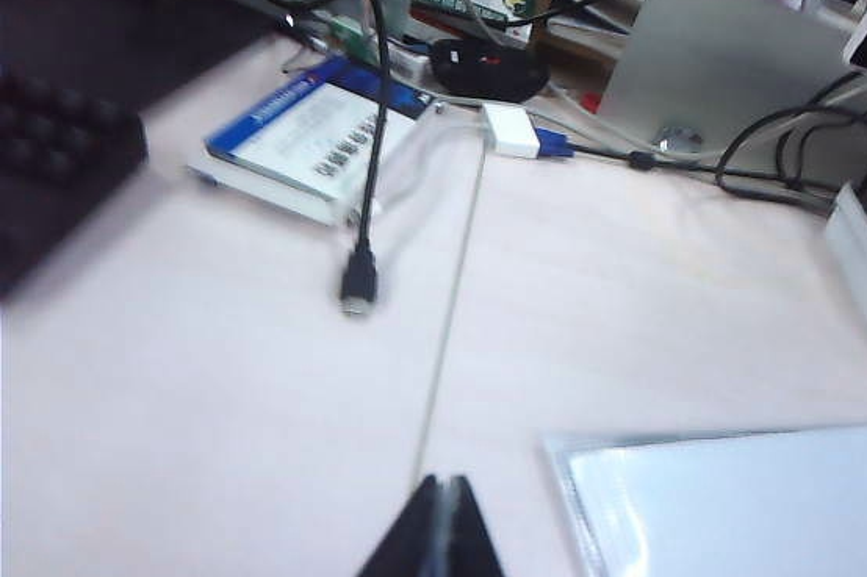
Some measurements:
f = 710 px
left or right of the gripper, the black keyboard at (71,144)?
Left.
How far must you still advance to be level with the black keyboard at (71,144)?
26.9 cm.
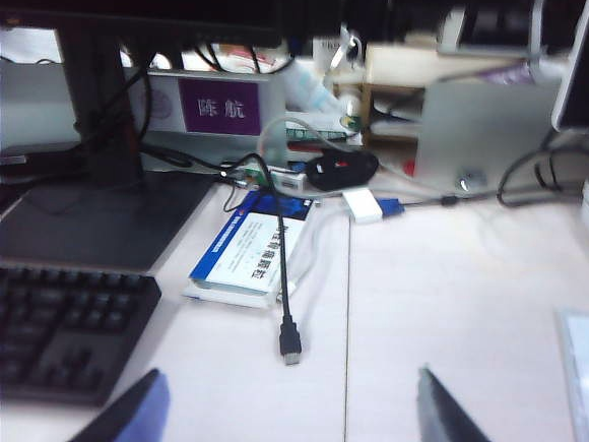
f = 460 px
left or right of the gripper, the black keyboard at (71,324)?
Left.
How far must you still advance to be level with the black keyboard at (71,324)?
24.0 cm.
